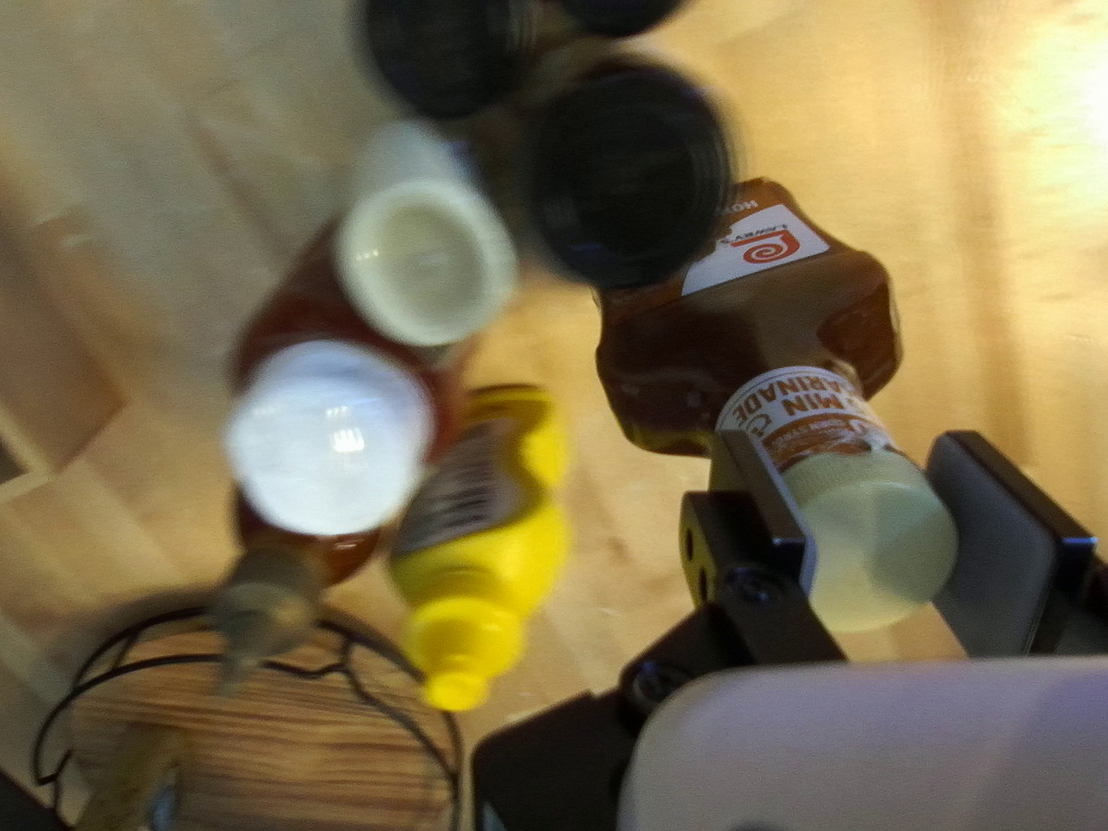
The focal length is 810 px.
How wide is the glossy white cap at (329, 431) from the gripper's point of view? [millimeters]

52 mm

